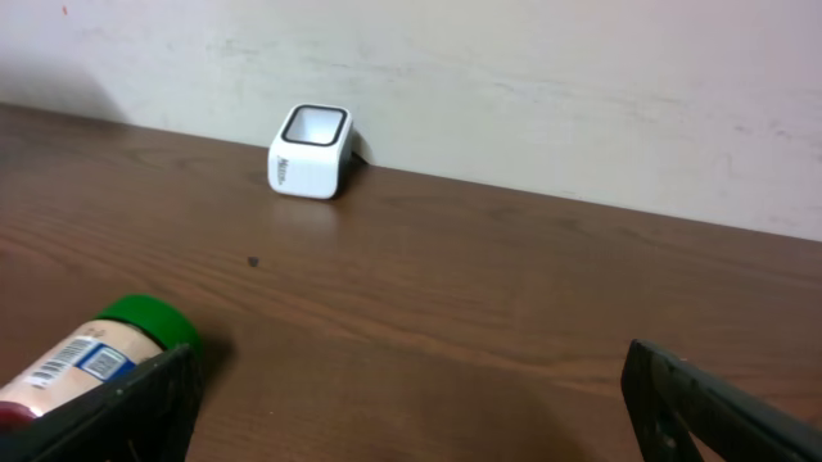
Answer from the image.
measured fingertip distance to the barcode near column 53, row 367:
20.7 cm
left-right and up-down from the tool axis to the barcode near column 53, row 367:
left: 17.4 cm, down: 7.5 cm
